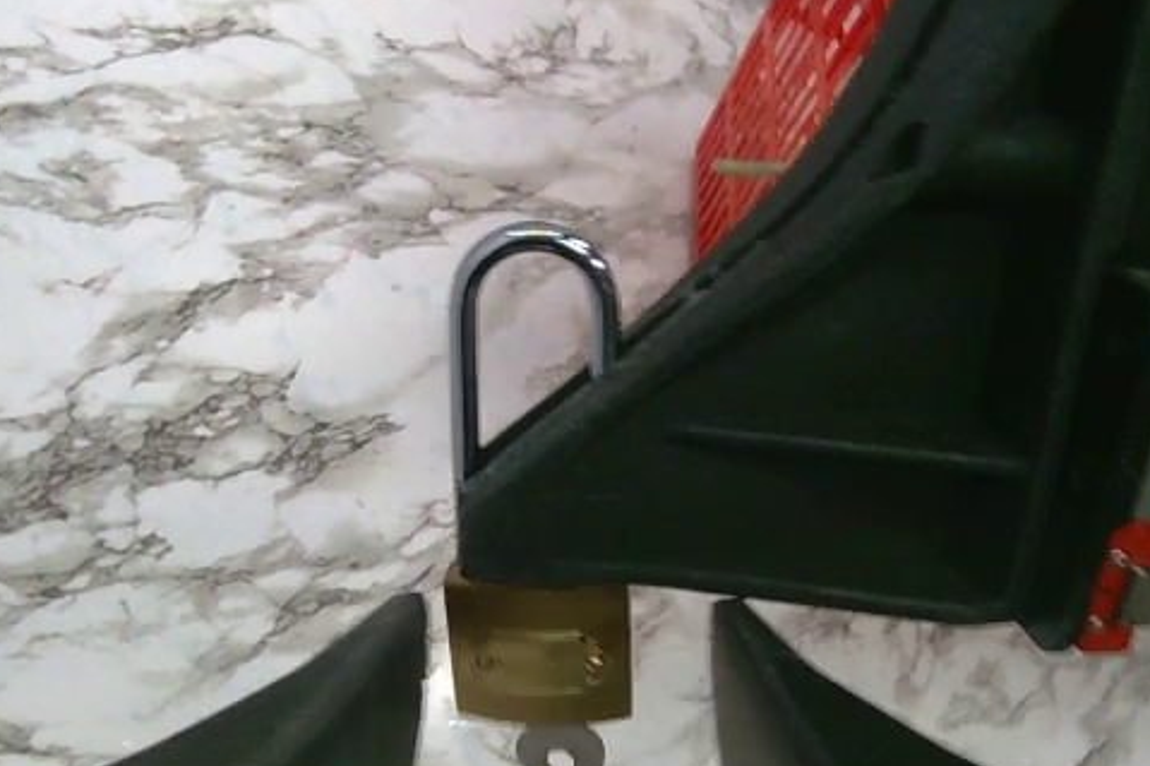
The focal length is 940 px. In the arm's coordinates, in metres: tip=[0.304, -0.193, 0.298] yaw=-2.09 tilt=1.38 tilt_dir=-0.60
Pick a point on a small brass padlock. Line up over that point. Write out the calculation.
Small brass padlock: pixel (541, 656)
Where the gripper would land: (568, 619)
Gap right in the picture ≈ -0.002 m
Gap up in the picture ≈ -0.003 m
Picture right, in the arm's axes = (cos(yaw), sin(yaw)) = (cos(-2.09), sin(-2.09)) = (-0.496, -0.868)
Picture up, in the arm's axes = (-sin(yaw), cos(yaw)) = (0.868, -0.496)
Move = gap right · picture right + gap up · picture up = -0.002 · (-0.496, -0.868) + (-0.003) · (0.868, -0.496) = (-0.002, 0.003) m
New position = tip + move = (0.304, -0.193) + (-0.002, 0.003) = (0.302, -0.190) m
Length of the move = √((-0.002)² + 0.003²) = 0.004 m
Lined up already (within 0.02 m)? 0.004 < 0.02, so yes
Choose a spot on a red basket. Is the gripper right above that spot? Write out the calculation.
Red basket: pixel (829, 3)
Where the gripper would land: (568, 619)
Gap right in the picture ≈ 0.158 m
Gap up in the picture ≈ 0.363 m
Picture right, in the arm's axes = (cos(yaw), sin(yaw)) = (cos(-2.09), sin(-2.09)) = (-0.496, -0.868)
Picture up, in the arm's axes = (-sin(yaw), cos(yaw)) = (0.868, -0.496)
Move = gap right · picture right + gap up · picture up = 0.158 · (-0.496, -0.868) + 0.363 · (0.868, -0.496) = (0.237, -0.317) m
New position = tip + move = (0.304, -0.193) + (0.237, -0.317) = (0.541, -0.510) m
Length of the move = √(0.237² + (-0.317)²) = 0.396 m
Lined up (within 0.02 m)? 0.396 ≥ 0.02, so no
